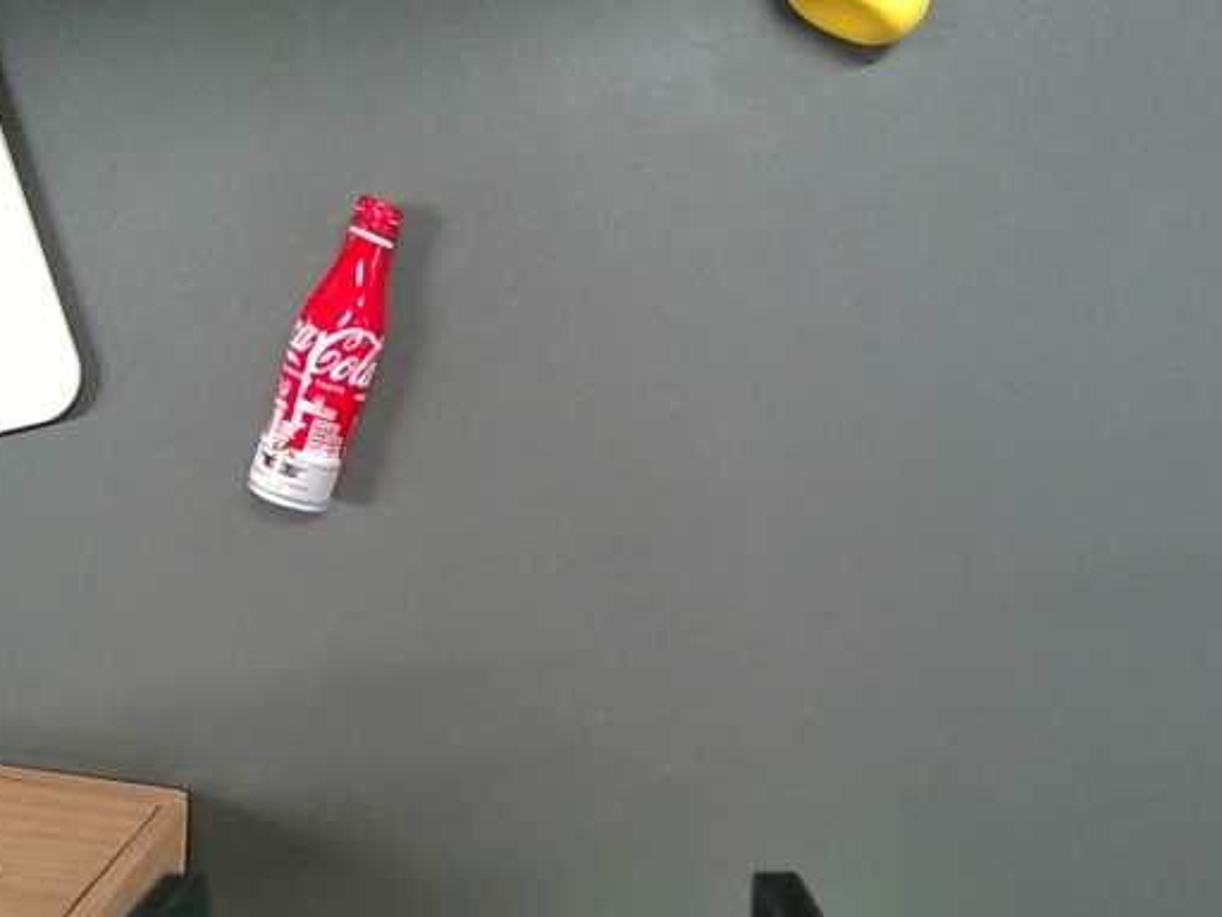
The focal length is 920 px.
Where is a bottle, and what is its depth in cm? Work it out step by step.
Pixel: (340, 328)
Endpoints: (281, 505), (383, 201)
Apparent size = √((383 − 281)² + (505 − 201)²) = 321 px
Actual size ≈ 18.8 cm
Distance = focal length × actual size ÷ apparent size = 920 × 18.8 ÷ 321 = 53.9 cm
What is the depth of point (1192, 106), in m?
0.551
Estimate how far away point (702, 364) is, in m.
0.587
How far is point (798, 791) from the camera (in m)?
0.665
